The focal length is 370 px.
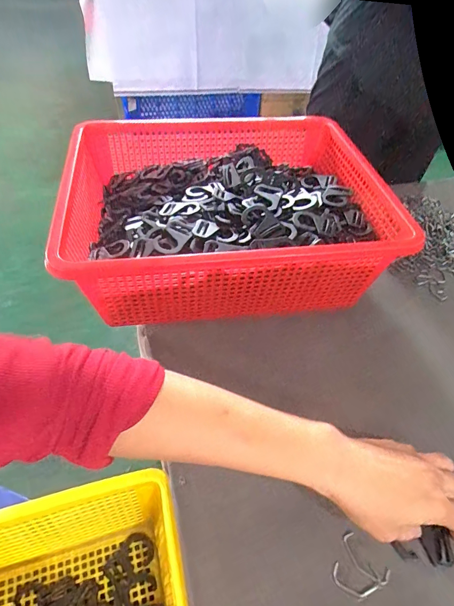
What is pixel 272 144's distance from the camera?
0.61 metres

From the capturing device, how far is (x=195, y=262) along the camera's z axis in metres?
0.35

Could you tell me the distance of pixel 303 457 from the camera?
0.861 feet

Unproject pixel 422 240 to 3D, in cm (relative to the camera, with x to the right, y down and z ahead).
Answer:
(20.6, -6.6, 38.7)

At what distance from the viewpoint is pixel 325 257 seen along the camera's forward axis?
1.259ft

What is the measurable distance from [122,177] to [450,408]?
54.4cm

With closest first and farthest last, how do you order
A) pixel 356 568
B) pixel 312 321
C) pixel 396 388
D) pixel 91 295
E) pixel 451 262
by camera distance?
1. pixel 356 568
2. pixel 91 295
3. pixel 396 388
4. pixel 312 321
5. pixel 451 262

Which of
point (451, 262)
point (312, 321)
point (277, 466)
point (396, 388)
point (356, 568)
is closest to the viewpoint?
point (277, 466)

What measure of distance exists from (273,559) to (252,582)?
2.4 centimetres

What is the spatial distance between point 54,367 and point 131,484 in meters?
0.17

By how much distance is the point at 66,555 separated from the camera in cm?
38.4

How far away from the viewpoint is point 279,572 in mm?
299

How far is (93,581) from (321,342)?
1.160ft

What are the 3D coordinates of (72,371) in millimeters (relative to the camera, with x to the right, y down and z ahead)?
(-103, 46, 246)

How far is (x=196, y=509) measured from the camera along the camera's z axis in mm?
323

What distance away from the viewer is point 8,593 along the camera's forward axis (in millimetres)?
362

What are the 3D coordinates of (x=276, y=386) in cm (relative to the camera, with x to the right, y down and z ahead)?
(5.6, 9.5, 41.9)

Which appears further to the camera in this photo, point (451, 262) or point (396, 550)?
point (451, 262)

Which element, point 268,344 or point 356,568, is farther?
point 268,344

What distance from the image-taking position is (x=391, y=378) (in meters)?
0.43

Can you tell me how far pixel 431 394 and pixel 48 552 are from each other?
17.58 inches

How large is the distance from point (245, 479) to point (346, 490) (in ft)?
0.36

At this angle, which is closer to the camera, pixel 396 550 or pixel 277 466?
pixel 277 466
